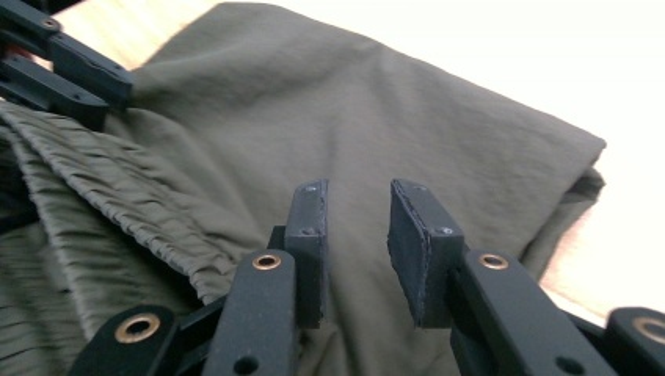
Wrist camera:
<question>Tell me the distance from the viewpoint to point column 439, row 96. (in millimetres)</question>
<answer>About 188 millimetres</answer>
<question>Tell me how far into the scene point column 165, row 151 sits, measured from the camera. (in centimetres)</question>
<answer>About 19 centimetres</answer>
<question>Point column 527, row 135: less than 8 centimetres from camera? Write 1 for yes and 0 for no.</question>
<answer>0</answer>
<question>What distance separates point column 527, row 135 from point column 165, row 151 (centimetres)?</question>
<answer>About 19 centimetres</answer>
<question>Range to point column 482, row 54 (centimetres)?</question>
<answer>About 23 centimetres</answer>
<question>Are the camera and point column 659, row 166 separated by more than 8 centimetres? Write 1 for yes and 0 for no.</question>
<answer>1</answer>
